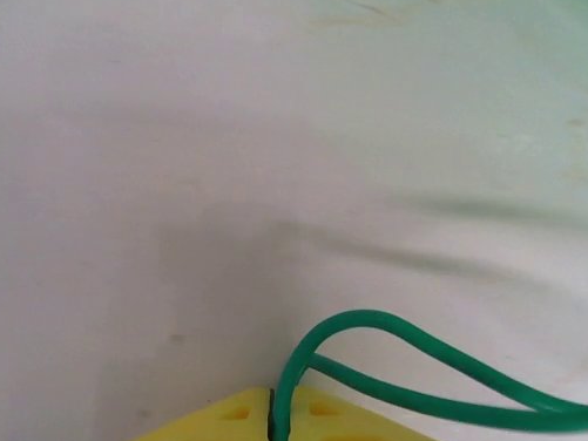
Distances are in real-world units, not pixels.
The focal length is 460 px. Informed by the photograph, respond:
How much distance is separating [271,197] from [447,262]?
4.0 centimetres

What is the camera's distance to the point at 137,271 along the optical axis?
0.091m

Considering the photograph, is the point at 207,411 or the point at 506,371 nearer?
the point at 207,411

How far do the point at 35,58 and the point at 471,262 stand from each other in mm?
99

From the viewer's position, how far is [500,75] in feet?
0.343

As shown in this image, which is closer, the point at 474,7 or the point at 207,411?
the point at 207,411

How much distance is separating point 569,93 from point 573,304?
47 mm

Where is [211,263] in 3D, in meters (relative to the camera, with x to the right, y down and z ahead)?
(-0.017, 0.009, 0.093)

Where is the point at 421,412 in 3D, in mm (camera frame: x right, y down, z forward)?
(27, 40, 96)

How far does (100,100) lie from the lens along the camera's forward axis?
92mm

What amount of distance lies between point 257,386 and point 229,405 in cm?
1.3

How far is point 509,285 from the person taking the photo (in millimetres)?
102

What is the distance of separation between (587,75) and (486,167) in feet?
0.106

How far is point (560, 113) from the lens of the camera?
0.106 metres

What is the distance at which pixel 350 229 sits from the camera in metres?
0.097

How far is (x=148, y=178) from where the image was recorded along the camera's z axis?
9.2 centimetres

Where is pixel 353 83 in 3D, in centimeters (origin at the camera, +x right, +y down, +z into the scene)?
(1.3, -2.9, 10.0)

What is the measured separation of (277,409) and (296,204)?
0.132 feet

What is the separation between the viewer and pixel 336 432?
0.234 ft

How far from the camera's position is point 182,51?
0.095m
